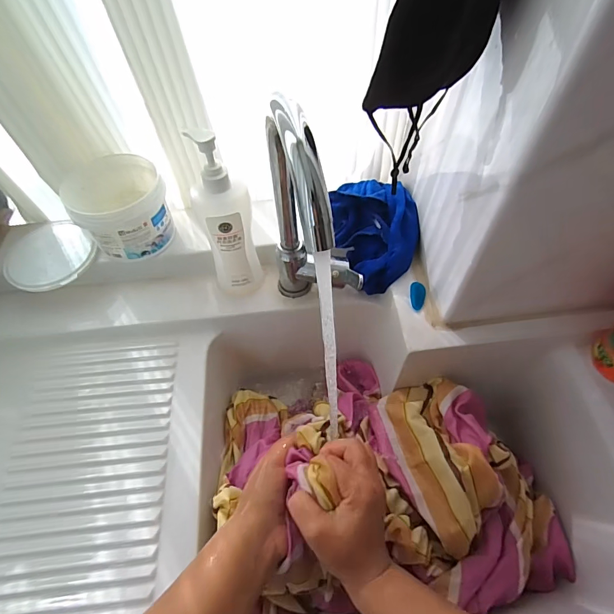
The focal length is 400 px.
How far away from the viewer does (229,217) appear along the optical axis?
45.0 cm

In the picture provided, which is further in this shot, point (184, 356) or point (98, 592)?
point (184, 356)

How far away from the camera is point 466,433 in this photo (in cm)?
45.5

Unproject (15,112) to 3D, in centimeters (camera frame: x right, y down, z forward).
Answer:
(-32.2, -21.6, 43.9)

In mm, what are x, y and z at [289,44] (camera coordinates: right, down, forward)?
(-22, -325, 491)

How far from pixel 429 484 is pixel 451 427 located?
0.07 metres

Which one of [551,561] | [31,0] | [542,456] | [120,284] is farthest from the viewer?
[120,284]

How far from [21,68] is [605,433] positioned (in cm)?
74.5

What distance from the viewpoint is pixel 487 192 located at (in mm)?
350

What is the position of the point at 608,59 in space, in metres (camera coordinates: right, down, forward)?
(0.188, -0.155, 0.248)

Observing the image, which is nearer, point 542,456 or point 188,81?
point 188,81

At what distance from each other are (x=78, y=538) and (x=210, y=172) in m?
0.40

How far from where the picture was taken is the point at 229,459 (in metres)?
0.51

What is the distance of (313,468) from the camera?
1.160 feet

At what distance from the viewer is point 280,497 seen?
1.197 ft

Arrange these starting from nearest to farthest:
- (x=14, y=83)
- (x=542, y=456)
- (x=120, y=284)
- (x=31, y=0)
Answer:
(x=31, y=0) → (x=14, y=83) → (x=542, y=456) → (x=120, y=284)

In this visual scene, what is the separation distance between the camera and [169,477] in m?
0.44

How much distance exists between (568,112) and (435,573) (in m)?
0.43

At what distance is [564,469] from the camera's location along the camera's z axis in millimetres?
494

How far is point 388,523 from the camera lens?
394 mm

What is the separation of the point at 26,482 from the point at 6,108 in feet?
1.33

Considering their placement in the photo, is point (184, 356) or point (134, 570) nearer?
point (134, 570)

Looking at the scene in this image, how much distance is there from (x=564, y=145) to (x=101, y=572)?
54.9 cm
